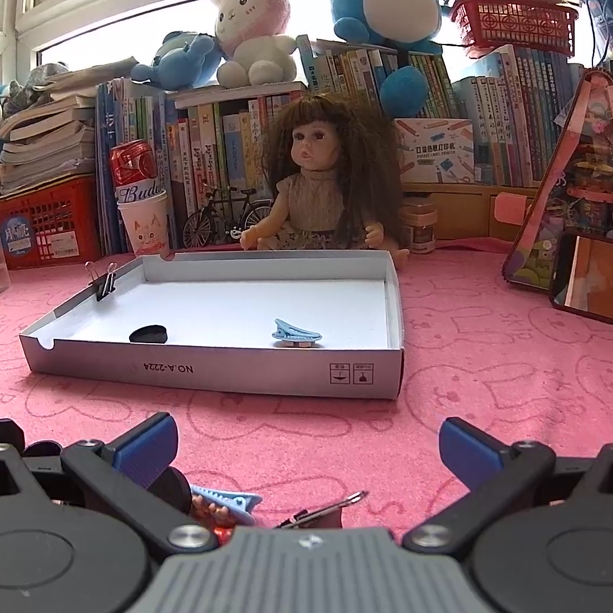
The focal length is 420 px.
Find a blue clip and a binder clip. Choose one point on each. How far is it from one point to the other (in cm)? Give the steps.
Blue clip: at (287, 333), depth: about 32.0 cm
Binder clip: at (102, 283), depth: about 39.7 cm
Gap across the image: about 20.8 cm
Depth gap = 39.7 - 32.0 = 7.7 cm
Distance = sqrt(gap across the image^2 + depth gap^2) = sqrt(20.8^2 + 7.7^2) = 22.2 cm
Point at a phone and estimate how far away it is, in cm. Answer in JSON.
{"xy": [609, 281], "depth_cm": 32.8}
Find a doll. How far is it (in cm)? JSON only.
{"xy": [331, 152], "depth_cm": 48.2}
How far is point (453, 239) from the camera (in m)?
0.578
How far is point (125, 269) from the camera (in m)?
0.449
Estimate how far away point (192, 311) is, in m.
0.396
